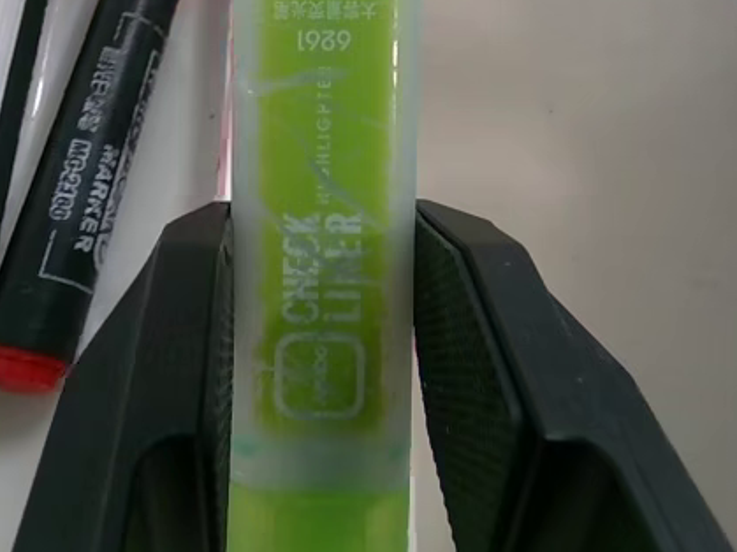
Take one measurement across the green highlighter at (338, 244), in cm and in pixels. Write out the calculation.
True span ~ 2.3 cm
Opposite edges: (236, 242), (412, 246)
Span in pixels = sqrt((412 - 236)**2 + (246 - 242)**2) = 176 px
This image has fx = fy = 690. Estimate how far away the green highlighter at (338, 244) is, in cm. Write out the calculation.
Depth = focal length * true span / span in pixels = 690 * 2.3 / 176 = 9.0 cm
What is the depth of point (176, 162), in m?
0.161
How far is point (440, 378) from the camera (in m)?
0.080
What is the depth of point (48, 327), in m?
0.129
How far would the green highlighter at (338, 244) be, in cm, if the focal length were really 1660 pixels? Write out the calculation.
Depth = focal length * true span / span in pixels = 1660 * 2.3 / 176 = 21.7 cm
